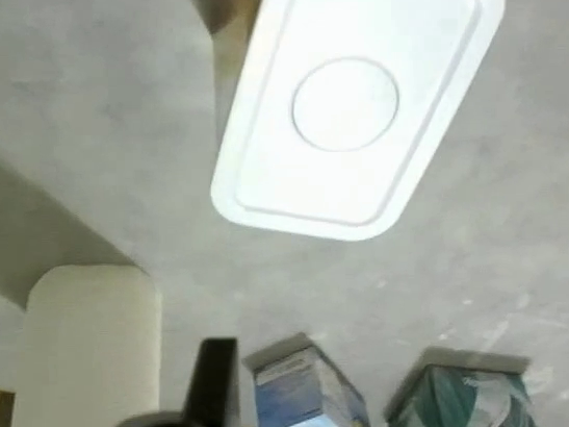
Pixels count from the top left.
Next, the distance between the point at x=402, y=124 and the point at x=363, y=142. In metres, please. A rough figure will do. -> Around 0.02 metres
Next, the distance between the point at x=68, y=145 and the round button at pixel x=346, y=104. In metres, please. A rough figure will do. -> Around 0.27 metres
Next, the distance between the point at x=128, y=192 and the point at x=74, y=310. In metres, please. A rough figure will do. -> Around 0.10 metres
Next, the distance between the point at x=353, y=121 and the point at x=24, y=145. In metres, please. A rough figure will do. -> Around 0.29 metres
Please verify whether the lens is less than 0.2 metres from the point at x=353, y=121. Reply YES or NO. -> NO
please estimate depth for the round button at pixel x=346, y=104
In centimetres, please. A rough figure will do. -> Around 37 centimetres
